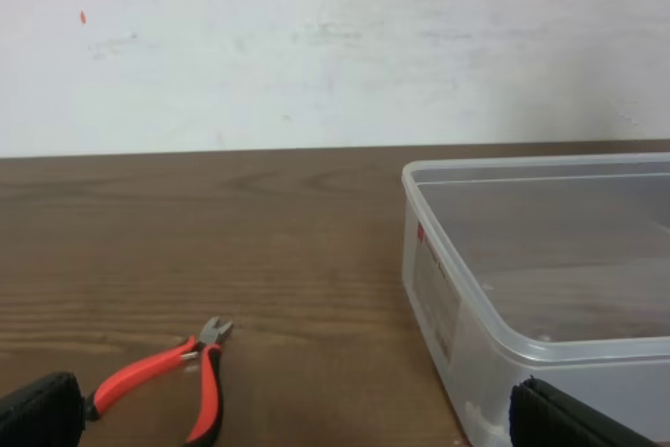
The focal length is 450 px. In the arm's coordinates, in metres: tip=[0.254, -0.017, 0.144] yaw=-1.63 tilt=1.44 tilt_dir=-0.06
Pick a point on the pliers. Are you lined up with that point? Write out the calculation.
Pliers: pixel (163, 362)
Going straight down, the gripper lands: below the picture
Offset right in the picture ≈ -0.089 m
Offset up in the picture ≈ 0.140 m
Picture right, in the arm's axes = (cos(yaw), sin(yaw)) = (cos(-1.63), sin(-1.63)) = (-0.059, -0.998)
Picture up, in the arm's axes = (-sin(yaw), cos(yaw)) = (0.998, -0.059)
Move = offset right · picture right + offset up · picture up = -0.089 · (-0.059, -0.998) + 0.140 · (0.998, -0.059) = (0.145, 0.081) m
New position = tip + move = (0.254, -0.017) + (0.145, 0.081) = (0.399, 0.064) m
Length of the move = √(0.145² + 0.081²) = 0.166 m
Lined up (within 0.02 m)? 0.166 ≥ 0.02, so no
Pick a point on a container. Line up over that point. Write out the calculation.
Container: pixel (567, 252)
Going straight down, the gripper lands: below the picture
Offset right in the picture ≈ 0.235 m
Offset up in the picture ≈ 0.257 m
Picture right, in the arm's axes = (cos(yaw), sin(yaw)) = (cos(-1.63), sin(-1.63)) = (-0.059, -0.998)
Picture up, in the arm's axes = (-sin(yaw), cos(yaw)) = (0.998, -0.059)
Move = offset right · picture right + offset up · picture up = 0.235 · (-0.059, -0.998) + 0.257 · (0.998, -0.059) = (0.243, -0.250) m
New position = tip + move = (0.254, -0.017) + (0.243, -0.250) = (0.497, -0.267) m
Length of the move = √(0.243² + (-0.250)²) = 0.349 m
Lined up already (within 0.02 m)? 0.349 ≥ 0.02, so no
